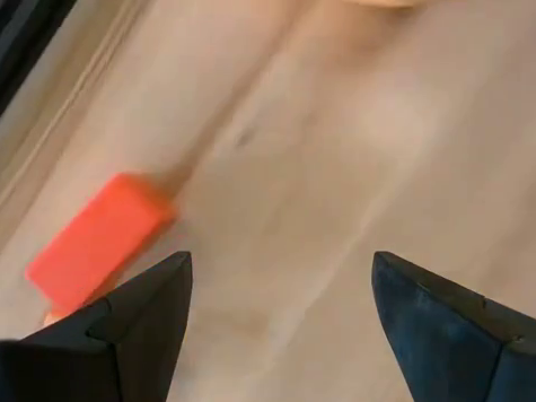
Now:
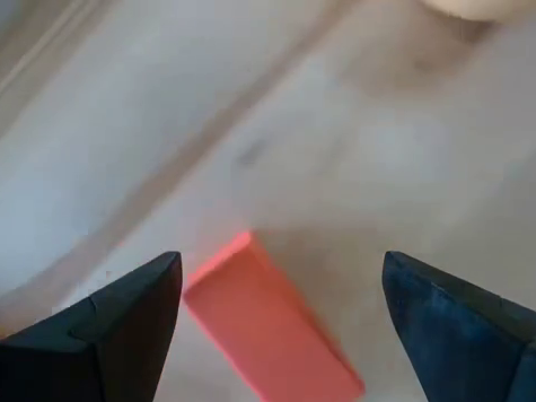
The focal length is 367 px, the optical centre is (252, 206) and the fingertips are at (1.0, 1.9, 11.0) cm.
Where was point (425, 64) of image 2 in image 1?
[363, 50]
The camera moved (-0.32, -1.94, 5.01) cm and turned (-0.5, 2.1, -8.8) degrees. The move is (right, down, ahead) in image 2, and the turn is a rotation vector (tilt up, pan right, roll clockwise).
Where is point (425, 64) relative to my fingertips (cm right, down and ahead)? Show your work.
Match in image 1: (363, 50)
Lens distortion: small
Without the rotation = (363, 50) rotated by (0.5, -2.1, 8.8) degrees = (371, 66)
Disparity in x = 371 - 425 = -54 px
Pixels from centre = 371 - 252 = 119 px
Depth = (focal length * move right - pixels from centre * move ahead) / disparity = (367 * (-0.32) - 119 * 5.01) / (-54) = (-117.44 - 596.19) / (-54) = -713.63 / (-54) = 13.2 cm
Right of the camera = (x - centre x) * depth / focal length = (425 - 252) * 13.2 / 367 = 6.2 cm
Down from the camera = (y - centre y) * depth / focal length = (64 - 206) * 13.2 / 367 = -5.1 cm
Offset = (right, down, depth) - fingertips = (6.2, -5.1, 13.2) - (1.0, 1.9, 11.0) = (5.2, -7.0, 2.2) cm
If I closed now, would that point be between the fingertips? no
